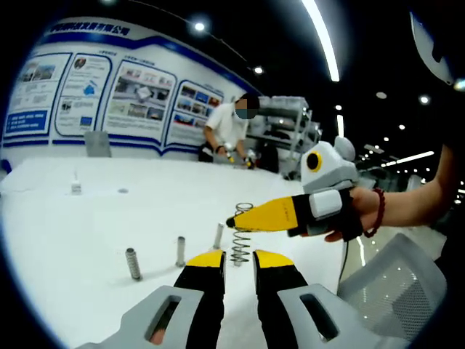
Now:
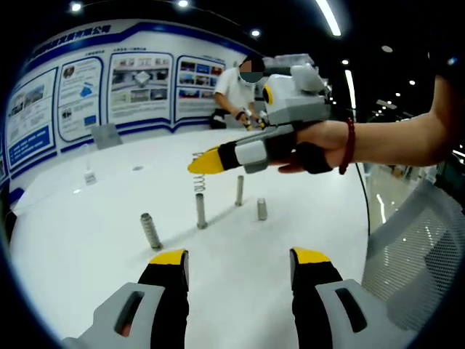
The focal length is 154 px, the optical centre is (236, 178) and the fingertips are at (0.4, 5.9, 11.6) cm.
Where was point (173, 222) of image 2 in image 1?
[153, 256]
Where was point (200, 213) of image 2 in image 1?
[180, 253]
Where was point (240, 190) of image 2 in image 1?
[219, 236]
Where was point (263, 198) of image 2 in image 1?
[239, 246]
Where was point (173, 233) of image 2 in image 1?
[152, 267]
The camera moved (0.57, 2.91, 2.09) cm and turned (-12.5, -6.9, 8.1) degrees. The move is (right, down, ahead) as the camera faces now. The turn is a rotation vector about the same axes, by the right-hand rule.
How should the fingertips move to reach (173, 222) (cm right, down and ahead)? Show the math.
Same point in image 1: (153, 256)
Lens distortion: too large to triangulate
Estimated depth ≈ 23.4 cm
Right of the camera ≈ -10.5 cm
Down from the camera ≈ 7.3 cm
Offset = (right, down, depth) − fingertips = (-10.5, 7.3, 23.4) − (0.4, 5.9, 11.6) = (-10.9, 1.4, 11.8) cm
Would the fingertips close on that exact spot? no
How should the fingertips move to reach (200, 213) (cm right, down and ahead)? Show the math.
Same point in image 1: (180, 253)
Lens distortion: too large to triangulate
Estimated depth ≈ 21.7 cm
Right of the camera ≈ -5.1 cm
Down from the camera ≈ 5.2 cm
Offset = (right, down, depth) − fingertips = (-5.1, 5.2, 21.7) − (0.4, 5.9, 11.6) = (-5.5, -0.7, 10.1) cm
Would the fingertips close on that exact spot? no
